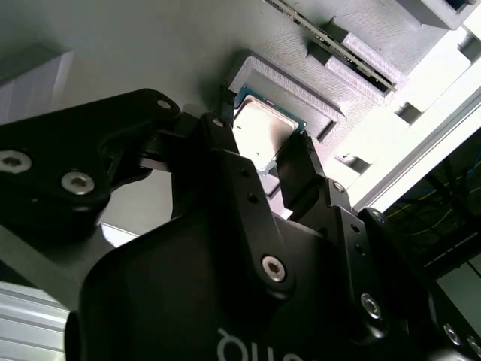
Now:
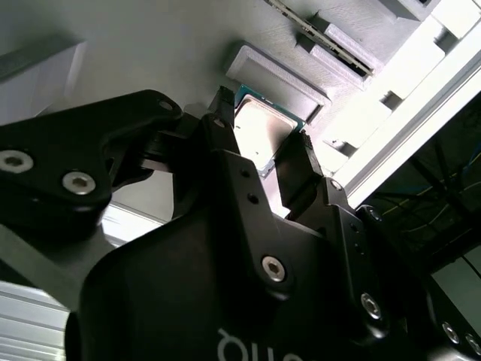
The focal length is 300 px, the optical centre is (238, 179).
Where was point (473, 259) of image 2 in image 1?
[477, 264]
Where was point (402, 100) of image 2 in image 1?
[421, 113]
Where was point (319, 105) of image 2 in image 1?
[331, 122]
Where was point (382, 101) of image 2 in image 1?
[398, 113]
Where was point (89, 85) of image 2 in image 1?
[78, 98]
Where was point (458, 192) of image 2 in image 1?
[462, 196]
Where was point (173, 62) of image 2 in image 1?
[171, 73]
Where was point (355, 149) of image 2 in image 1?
[368, 165]
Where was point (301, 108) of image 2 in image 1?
[312, 124]
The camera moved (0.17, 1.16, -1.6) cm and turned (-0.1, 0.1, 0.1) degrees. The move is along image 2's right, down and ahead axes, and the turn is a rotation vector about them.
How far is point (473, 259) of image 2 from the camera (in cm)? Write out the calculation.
Same point in image 1: (477, 264)
Lens distortion: small
Without the rotation = (477, 264) rotated by (0.1, -0.1, -0.1) degrees = (476, 263)
Shift in y = 263 − 259 = 4 px, too small to triangulate
Depth by eye ≈ 106.0 cm
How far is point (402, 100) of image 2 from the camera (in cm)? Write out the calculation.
Same point in image 1: (421, 113)
Lens distortion: small
Without the rotation = (421, 113) rotated by (0.1, -0.1, -0.1) degrees = (420, 112)
Shift in x = 420 − 402 = 18 px
Pixels from centre = 420 − 238 = 182 px
Depth = (focal length × move right − pixels from centre × move ahead) / shift = (300 × 0.17 − 182 × (-1.6)) / 18 = (51 − (-291.2)) / 18 = 342.2 / 18 = 19.0 cm
